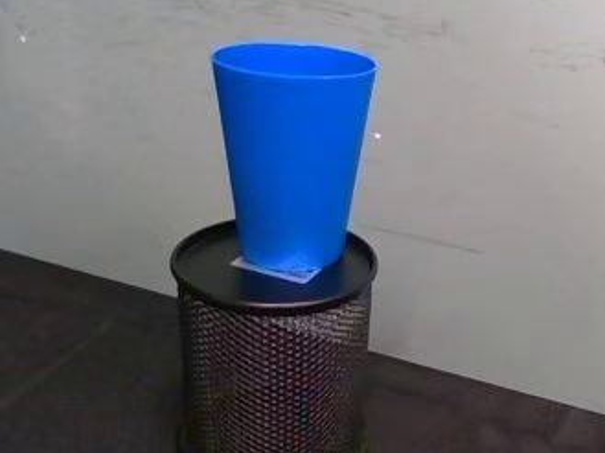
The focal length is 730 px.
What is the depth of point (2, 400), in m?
0.35
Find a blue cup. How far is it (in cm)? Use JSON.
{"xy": [295, 102], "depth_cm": 25.7}
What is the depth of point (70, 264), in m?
0.87
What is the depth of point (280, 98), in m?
0.26
